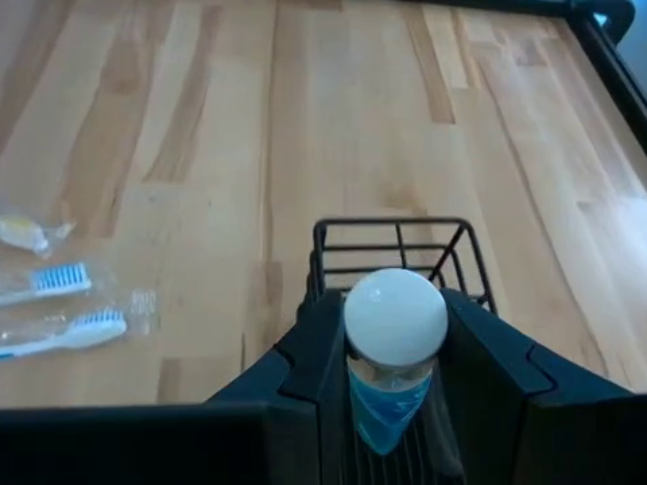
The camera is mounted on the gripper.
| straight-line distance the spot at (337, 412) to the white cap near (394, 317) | 2 centimetres |
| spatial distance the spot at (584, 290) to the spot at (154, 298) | 29 centimetres |
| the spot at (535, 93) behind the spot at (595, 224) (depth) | 8 centimetres |
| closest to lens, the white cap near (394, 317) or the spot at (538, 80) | The white cap near (394, 317) |
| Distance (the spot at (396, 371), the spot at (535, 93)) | 43 centimetres |
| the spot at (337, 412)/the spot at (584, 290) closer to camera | The spot at (337, 412) |
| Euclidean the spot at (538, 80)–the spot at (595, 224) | 18 centimetres |
